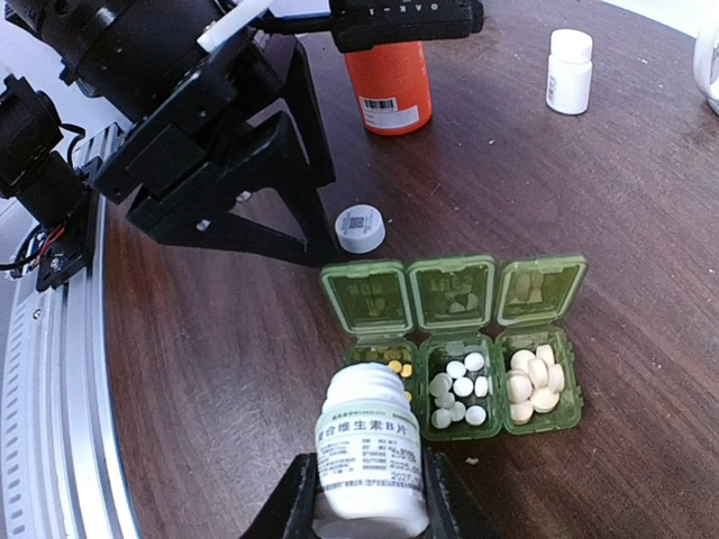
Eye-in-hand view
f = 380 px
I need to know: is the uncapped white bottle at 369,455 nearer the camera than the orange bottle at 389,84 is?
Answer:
yes
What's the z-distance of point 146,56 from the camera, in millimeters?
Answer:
98 millimeters
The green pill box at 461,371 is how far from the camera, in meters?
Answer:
0.149 meters
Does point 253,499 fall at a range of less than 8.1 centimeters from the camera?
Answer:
no
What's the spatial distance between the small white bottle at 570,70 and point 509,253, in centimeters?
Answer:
14.9 centimeters
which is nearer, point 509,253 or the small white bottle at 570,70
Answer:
point 509,253
